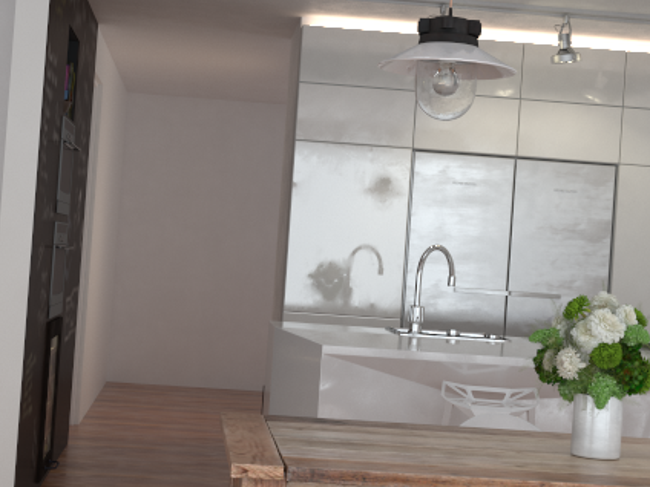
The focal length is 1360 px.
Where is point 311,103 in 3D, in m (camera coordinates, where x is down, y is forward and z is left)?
(-0.75, 7.24, 0.07)

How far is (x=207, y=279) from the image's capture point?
1177cm

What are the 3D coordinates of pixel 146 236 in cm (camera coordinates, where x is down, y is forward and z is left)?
(-6, 1173, 155)

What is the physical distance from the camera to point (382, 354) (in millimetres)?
5341

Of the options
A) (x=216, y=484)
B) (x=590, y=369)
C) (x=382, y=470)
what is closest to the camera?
(x=382, y=470)

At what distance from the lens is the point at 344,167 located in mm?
7258

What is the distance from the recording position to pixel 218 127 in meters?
11.8

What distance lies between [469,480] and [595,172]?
448 cm

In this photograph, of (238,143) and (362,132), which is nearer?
(362,132)

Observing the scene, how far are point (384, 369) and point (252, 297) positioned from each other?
6490mm

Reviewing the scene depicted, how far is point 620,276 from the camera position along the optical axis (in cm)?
740

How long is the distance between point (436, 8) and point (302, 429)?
3.58 meters

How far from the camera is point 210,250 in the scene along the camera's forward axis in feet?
38.6

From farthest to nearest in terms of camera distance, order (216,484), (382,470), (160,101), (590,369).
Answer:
(160,101)
(216,484)
(590,369)
(382,470)

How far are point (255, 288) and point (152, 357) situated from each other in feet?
3.51

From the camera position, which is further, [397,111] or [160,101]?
[160,101]

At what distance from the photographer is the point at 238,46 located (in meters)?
8.62

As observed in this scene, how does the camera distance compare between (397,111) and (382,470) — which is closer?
(382,470)

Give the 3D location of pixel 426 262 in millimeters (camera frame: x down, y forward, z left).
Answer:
(102, 7311, -545)

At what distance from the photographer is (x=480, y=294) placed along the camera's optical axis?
734 cm

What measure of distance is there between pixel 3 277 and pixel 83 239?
3258 millimetres

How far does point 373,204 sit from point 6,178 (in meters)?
2.30

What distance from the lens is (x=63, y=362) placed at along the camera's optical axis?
738 centimetres
